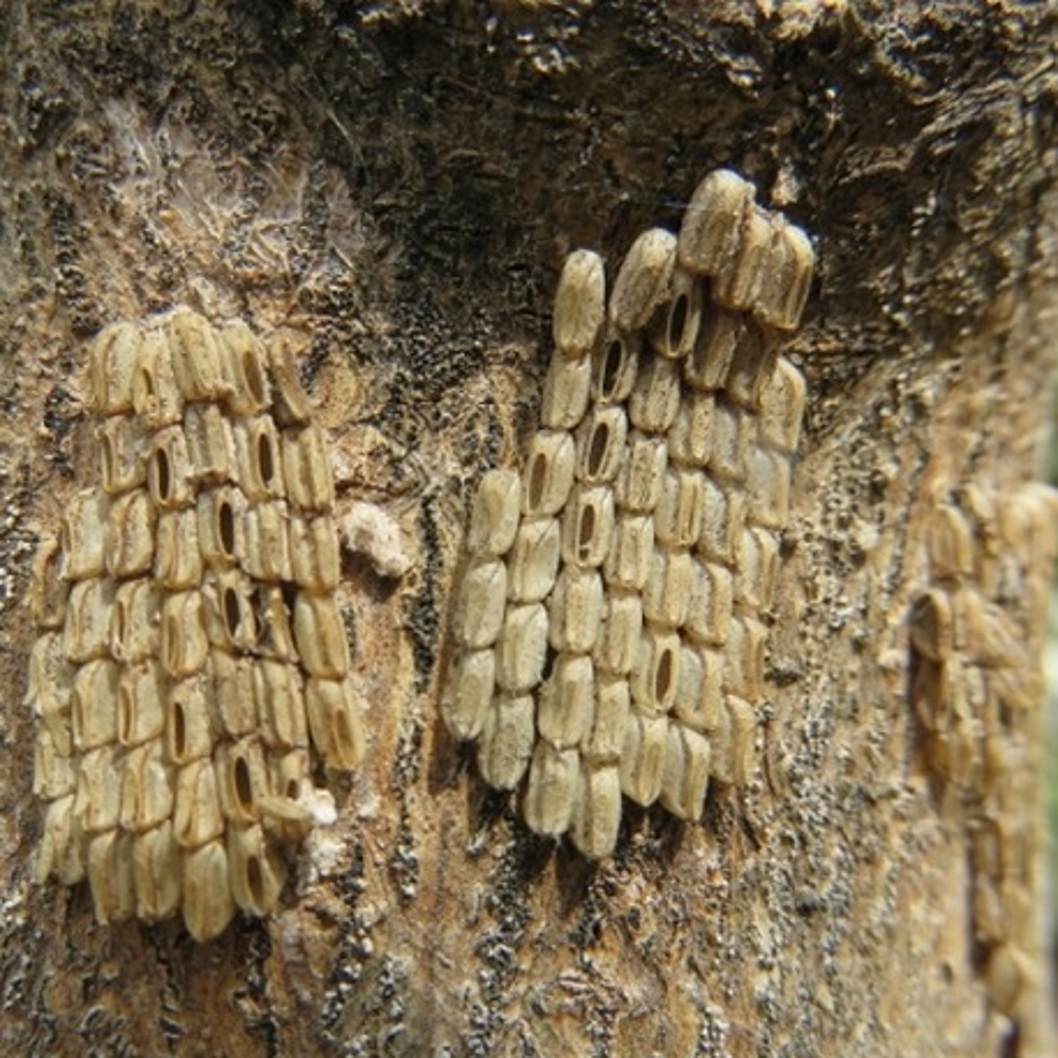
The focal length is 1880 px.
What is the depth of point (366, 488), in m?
0.068
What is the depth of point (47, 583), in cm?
6.8
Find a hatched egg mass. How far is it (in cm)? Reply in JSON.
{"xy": [641, 527], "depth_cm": 6.8}
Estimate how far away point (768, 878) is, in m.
0.073
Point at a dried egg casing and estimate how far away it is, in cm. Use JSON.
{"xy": [786, 276], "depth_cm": 6.7}
